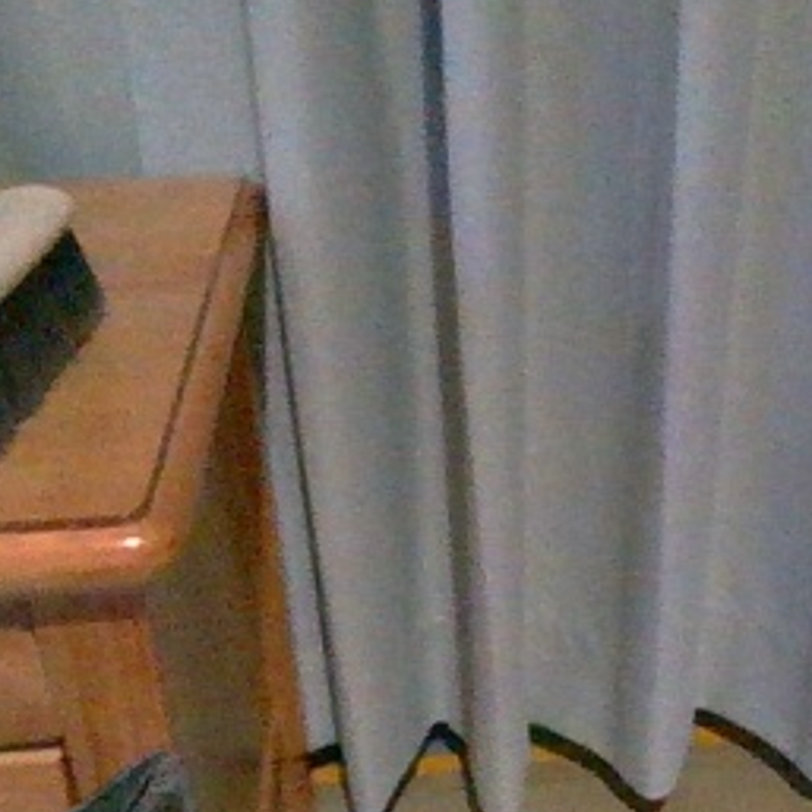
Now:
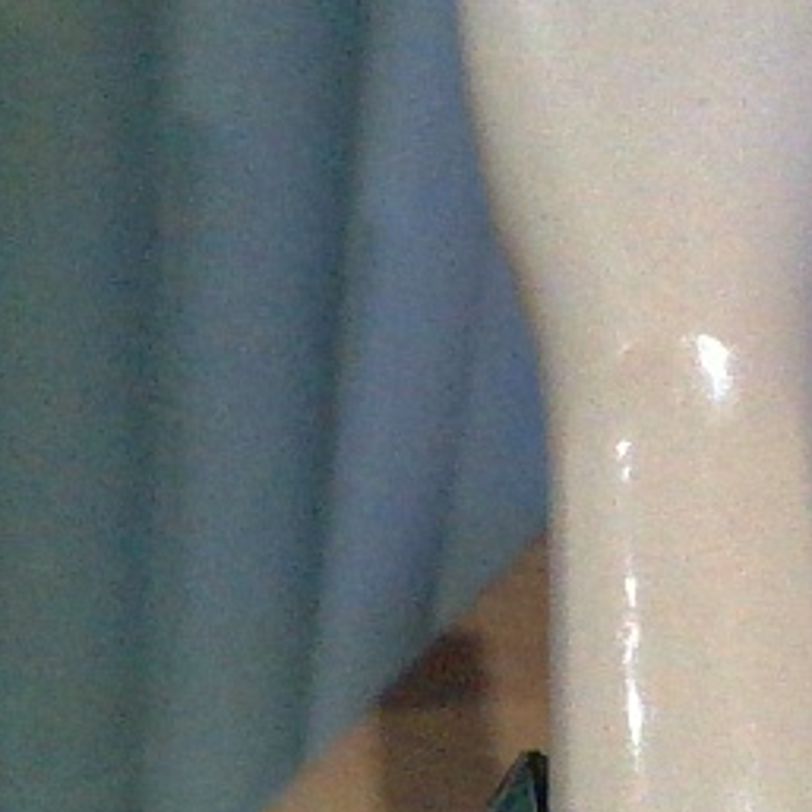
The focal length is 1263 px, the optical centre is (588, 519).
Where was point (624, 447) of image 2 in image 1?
out of view
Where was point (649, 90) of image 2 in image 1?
out of view
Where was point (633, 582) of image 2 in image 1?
out of view
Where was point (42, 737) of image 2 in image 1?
hidden
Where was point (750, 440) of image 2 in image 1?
out of view
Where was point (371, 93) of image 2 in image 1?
out of view
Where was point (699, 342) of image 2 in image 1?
out of view
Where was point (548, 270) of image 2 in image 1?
out of view
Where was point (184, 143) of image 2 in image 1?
out of view
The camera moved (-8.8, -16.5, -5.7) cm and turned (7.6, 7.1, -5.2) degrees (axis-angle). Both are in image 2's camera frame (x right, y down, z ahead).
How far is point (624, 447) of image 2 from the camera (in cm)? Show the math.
Match in image 1: out of view, so can't triangulate
Depth ≈ 9.3 cm
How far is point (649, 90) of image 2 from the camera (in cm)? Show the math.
Match in image 1: out of view, so can't triangulate
Depth ≈ 10.1 cm
